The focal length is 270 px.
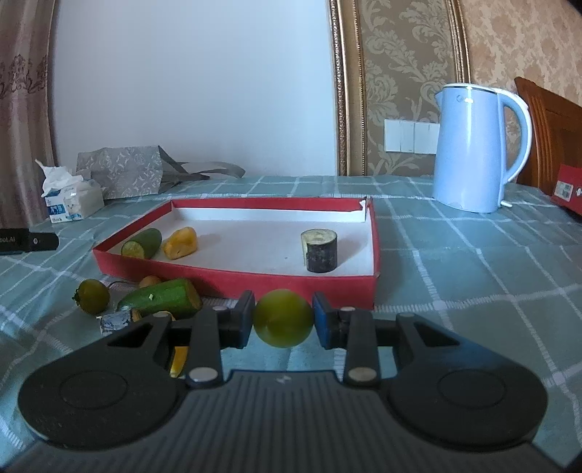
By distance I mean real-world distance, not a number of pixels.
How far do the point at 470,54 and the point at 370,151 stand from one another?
47.6 centimetres

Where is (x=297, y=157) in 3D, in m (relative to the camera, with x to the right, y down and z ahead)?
(0.048, -0.229, 0.824)

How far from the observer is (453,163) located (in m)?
0.42

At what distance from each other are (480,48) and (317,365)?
98.9 cm

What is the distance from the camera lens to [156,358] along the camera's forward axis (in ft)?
0.21

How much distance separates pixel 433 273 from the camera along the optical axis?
252 millimetres

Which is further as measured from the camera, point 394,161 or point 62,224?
point 394,161

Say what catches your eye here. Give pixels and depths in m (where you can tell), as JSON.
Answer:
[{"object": "dark cylindrical chunk", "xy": [322, 255], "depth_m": 0.258}, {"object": "pale blue kettle", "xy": [473, 146], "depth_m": 0.379}, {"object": "small orange fruit", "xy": [150, 281]}, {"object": "small round green fruit", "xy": [93, 295], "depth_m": 0.212}]

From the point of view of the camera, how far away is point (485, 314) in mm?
182

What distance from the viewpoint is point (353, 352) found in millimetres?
67

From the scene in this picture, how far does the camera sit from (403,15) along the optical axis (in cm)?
52.3

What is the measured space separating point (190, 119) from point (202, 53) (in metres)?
0.23

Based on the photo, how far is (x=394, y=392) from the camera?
0.05m

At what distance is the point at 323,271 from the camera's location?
268mm

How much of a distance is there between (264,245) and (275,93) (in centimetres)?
60.8

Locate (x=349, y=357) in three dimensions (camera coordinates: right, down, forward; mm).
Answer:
(18, 33, 64)

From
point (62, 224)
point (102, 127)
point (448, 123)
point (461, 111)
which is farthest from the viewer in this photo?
point (102, 127)

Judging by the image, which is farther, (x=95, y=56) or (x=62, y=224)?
(x=95, y=56)
